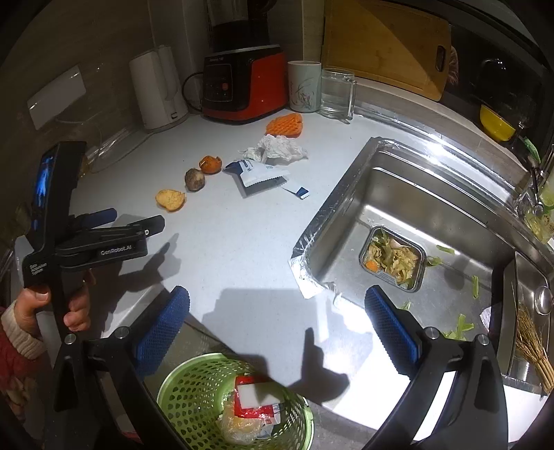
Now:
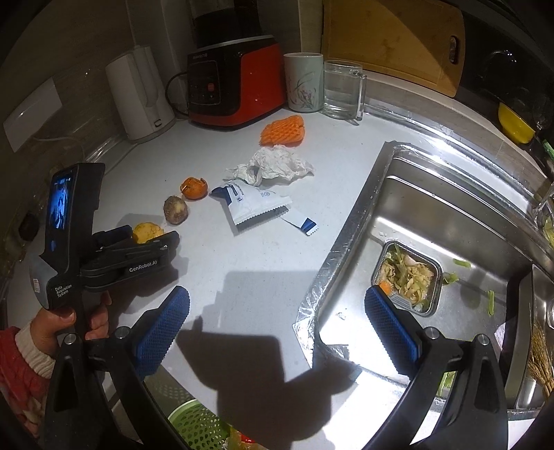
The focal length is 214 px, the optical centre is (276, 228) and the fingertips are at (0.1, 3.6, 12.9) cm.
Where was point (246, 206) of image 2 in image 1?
[254, 174]
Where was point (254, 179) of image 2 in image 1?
[260, 158]
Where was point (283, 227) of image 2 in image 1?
[282, 193]
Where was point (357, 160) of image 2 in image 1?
[345, 150]
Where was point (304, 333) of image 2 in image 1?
[297, 267]
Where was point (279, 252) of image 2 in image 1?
[279, 210]
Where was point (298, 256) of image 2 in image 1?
[294, 213]
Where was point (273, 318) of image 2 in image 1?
[272, 255]
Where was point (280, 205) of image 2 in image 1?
[281, 175]
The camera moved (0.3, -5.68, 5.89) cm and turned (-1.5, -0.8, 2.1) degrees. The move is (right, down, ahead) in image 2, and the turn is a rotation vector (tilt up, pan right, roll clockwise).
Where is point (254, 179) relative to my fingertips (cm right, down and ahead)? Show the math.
Match in image 1: (260, 158)
Lens distortion: too large to triangulate
Estimated depth: about 27.2 cm
Right of the camera = (x - centre x) * depth / focal length = (254 - 276) * 27.2 / 214 = -2.8 cm
Down from the camera = (y - centre y) * depth / focal length = (179 - 228) * 27.2 / 214 = -6.2 cm
From the fingertips = (right, down, depth) - fingertips = (-2.8, -6.2, 27.2) - (0.1, 3.6, 12.9) = (-2.9, -9.8, 14.3) cm
Would the fingertips close on that exact spot? no
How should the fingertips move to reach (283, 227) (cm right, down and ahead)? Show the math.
Match in image 1: (282, 193)
Lens distortion: small
With the camera's turn undone = (282, 193) rotated by (1.5, 0.8, -2.1) degrees = (284, 187)
Parallax in y = 187 - 227 = -40 px
Pixels from centre = 187 - 228 = -41 px
Depth = (focal length * move down - pixels from centre * move ahead) / parallax = (214 * (-5.68) - (-41) * 5.89) / (-40) = (-1215.52 - (-241.49)) / (-40) = -974.03 / (-40) = 24.4 cm
Right of the camera = (x - centre x) * depth / focal length = (283 - 276) * 24.4 / 214 = 0.8 cm
Down from the camera = (y - centre y) * depth / focal length = (227 - 228) * 24.4 / 214 = -0.1 cm
From the fingertips = (right, down, depth) - fingertips = (0.8, -0.1, 24.4) - (0.1, 3.6, 12.9) = (0.7, -3.7, 11.5) cm
Would the fingertips close on that exact spot? no
